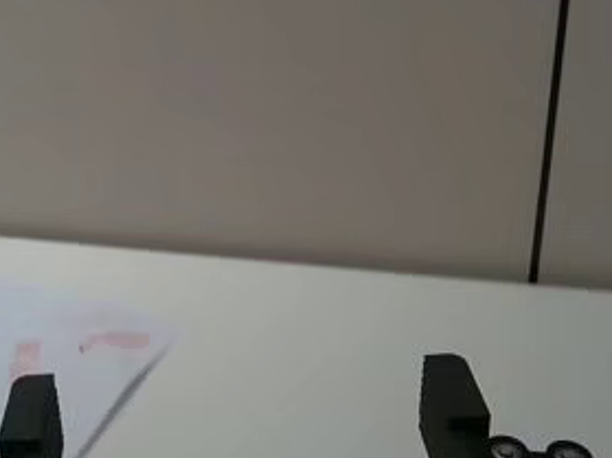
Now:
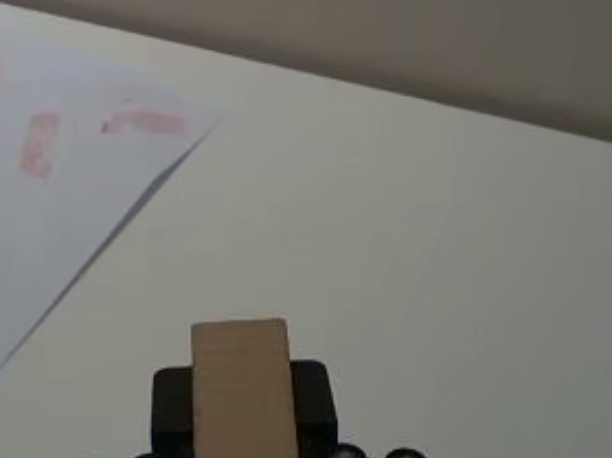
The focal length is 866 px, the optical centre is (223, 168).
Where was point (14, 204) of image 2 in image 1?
hidden
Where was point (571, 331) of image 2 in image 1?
hidden
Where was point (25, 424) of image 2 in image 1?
out of view
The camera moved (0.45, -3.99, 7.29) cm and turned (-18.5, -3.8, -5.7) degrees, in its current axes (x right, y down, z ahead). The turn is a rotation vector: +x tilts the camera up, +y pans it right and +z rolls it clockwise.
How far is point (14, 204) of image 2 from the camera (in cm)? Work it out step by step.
Same point in image 1: hidden, so can't triangulate
Depth by eye ≈ 33.5 cm
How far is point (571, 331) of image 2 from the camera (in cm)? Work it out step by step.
Same point in image 1: hidden, so can't triangulate
Depth by eye ≈ 29.6 cm
